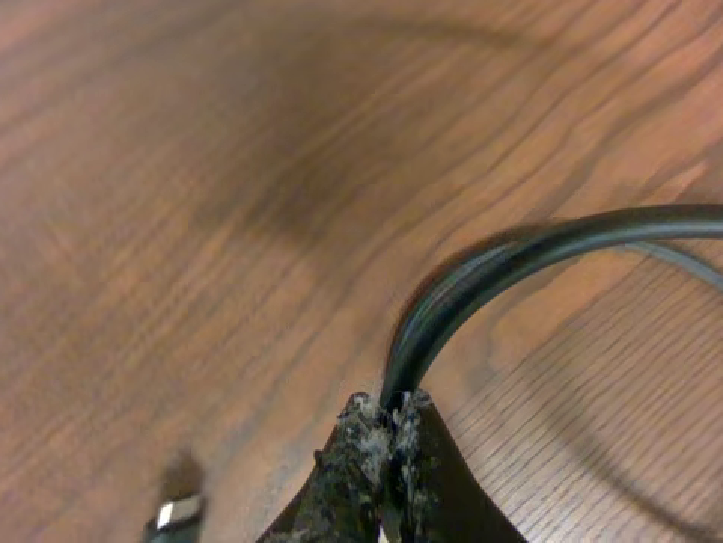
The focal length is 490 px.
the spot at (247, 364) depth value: 8.1 inches
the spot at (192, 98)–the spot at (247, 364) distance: 4.7 inches
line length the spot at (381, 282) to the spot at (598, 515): 5.1 inches
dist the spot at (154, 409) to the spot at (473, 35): 8.4 inches
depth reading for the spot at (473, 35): 8.5 inches
